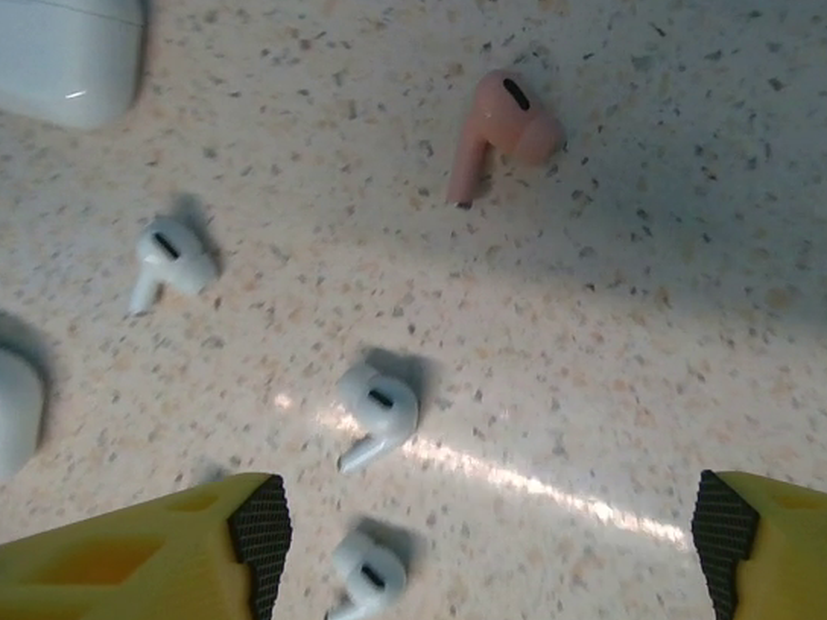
Q1. If you convert top-origin pixel y to y-up coordinates using y' = height - y, which has the larger y', the white earbud located at (382, 403) or the pink earbud located at (506, 119)? Answer in JSON.
A1. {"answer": "the pink earbud"}

Q2. If the photo were read like a map with north at the top, which of the pink earbud located at (506, 119) or the white earbud located at (382, 403) would be further north? Answer in JSON.
A2. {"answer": "the pink earbud"}

